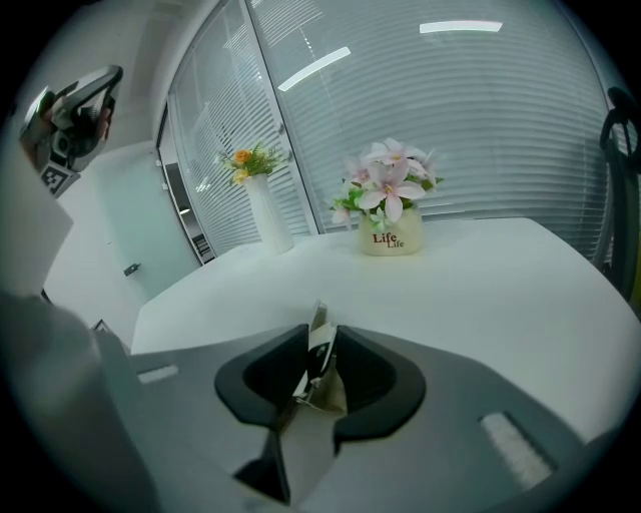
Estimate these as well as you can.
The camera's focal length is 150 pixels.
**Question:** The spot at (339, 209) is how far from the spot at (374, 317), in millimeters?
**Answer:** 190 millimetres

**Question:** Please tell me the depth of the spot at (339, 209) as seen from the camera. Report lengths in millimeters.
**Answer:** 269 millimetres

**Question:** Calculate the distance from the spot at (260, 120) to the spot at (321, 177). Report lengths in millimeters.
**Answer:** 340 millimetres

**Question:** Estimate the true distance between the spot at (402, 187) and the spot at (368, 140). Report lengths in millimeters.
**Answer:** 285 millimetres

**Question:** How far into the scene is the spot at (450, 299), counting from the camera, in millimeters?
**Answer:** 137 millimetres

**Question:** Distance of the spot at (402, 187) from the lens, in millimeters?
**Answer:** 163 millimetres

